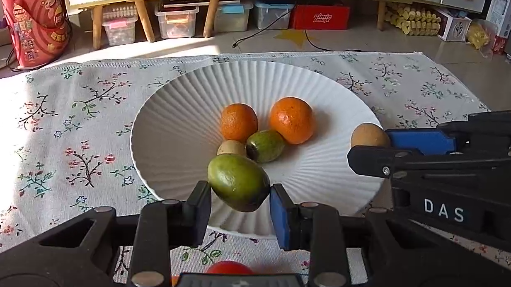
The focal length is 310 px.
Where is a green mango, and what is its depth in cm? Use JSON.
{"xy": [238, 182], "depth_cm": 14.7}
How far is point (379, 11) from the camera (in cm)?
137.5
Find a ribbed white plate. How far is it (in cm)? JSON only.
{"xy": [175, 126], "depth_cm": 27.0}
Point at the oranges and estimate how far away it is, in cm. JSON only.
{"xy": [291, 119], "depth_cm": 25.9}
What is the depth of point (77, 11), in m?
1.21
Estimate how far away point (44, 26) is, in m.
0.98
